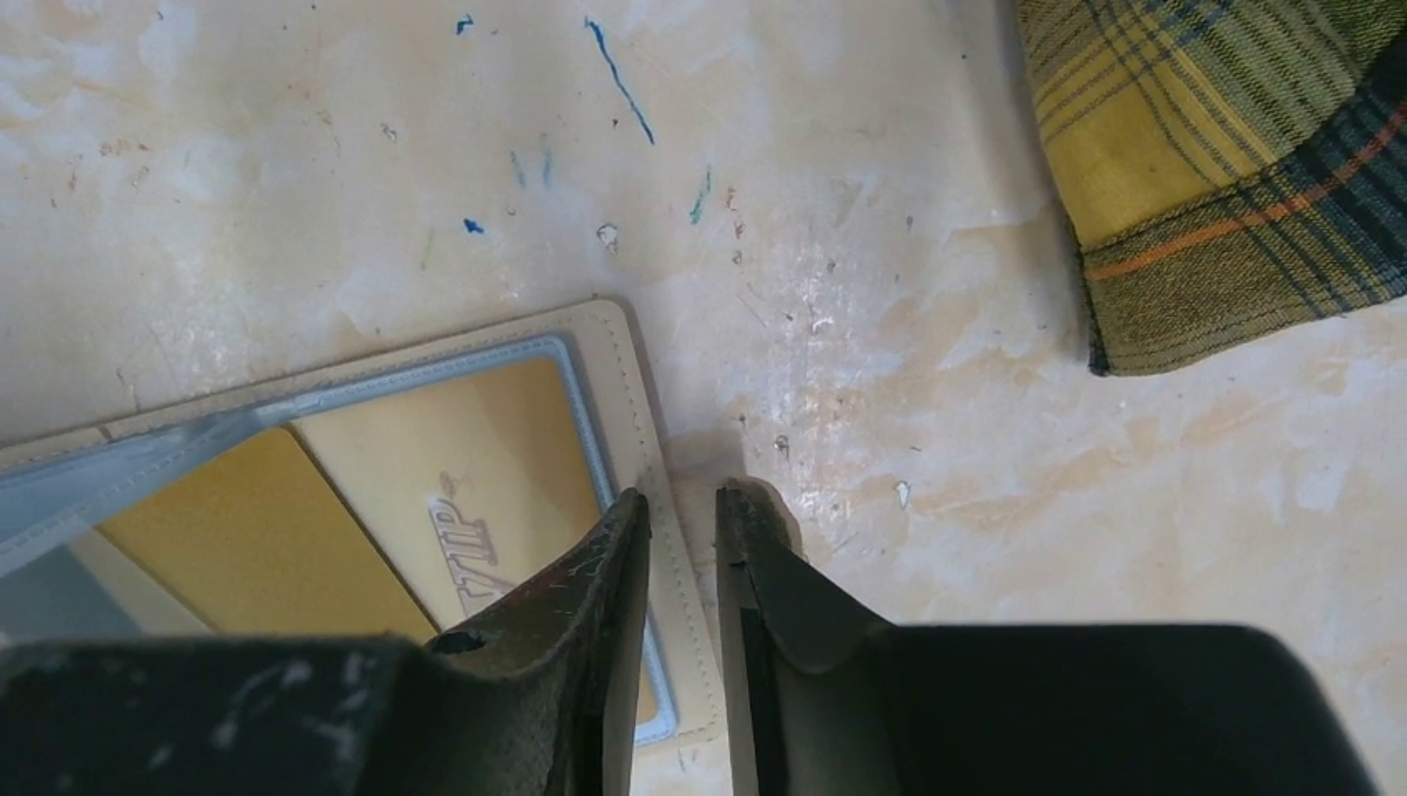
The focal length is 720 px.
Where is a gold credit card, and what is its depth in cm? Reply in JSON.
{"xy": [452, 460], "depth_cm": 14.7}
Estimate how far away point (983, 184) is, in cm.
14.5
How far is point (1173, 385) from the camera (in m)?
0.16
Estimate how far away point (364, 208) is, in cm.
13.5
